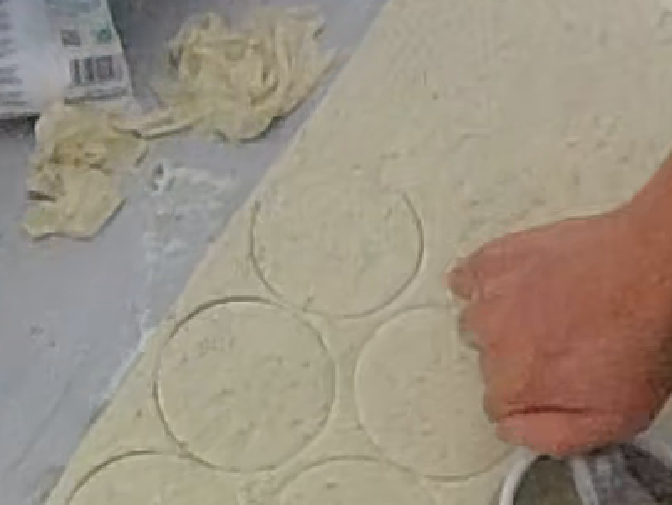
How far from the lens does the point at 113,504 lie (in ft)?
1.93

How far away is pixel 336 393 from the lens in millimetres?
619

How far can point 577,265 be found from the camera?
0.53 meters

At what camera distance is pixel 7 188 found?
0.66 meters

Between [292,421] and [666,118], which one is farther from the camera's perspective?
[666,118]

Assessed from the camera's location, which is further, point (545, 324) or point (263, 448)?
point (263, 448)

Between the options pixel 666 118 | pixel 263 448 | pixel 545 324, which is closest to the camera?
pixel 545 324

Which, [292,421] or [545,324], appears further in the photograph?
[292,421]

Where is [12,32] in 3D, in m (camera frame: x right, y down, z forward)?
(-0.195, -0.132, 0.645)

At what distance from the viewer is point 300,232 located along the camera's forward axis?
0.66 metres

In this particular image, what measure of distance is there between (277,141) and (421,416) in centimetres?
19.8

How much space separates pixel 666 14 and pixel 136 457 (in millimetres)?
442

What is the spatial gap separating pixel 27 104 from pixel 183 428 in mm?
228

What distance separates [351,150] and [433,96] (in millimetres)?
66

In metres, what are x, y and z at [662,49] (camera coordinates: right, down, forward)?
(0.209, -0.131, 0.721)

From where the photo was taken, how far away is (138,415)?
60.8 centimetres

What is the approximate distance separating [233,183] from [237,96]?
0.06 metres

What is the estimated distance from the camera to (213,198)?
677 mm

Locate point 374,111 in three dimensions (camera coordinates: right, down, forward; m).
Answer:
(0.024, -0.090, 0.698)

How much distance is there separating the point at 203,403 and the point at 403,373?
0.11 metres

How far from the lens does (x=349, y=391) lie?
0.62m

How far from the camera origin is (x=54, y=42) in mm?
654

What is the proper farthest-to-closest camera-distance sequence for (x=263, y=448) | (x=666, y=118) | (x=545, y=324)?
1. (x=666, y=118)
2. (x=263, y=448)
3. (x=545, y=324)
